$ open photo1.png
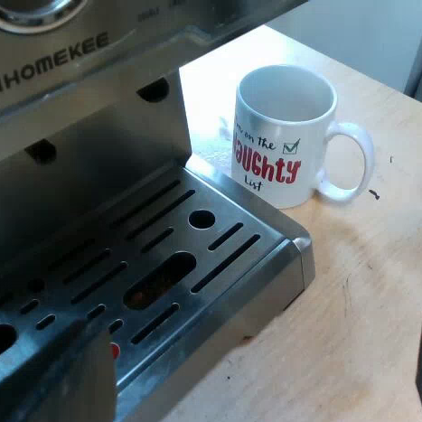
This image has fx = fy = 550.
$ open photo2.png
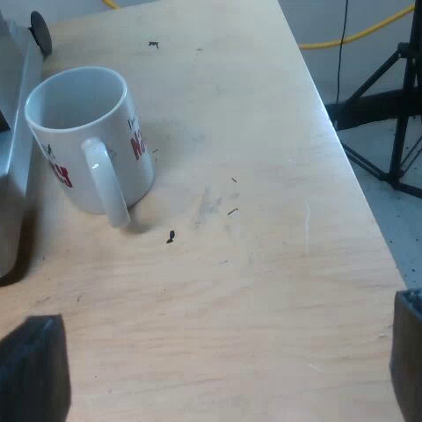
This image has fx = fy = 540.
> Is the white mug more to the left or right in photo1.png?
right
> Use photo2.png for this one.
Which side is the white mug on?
left
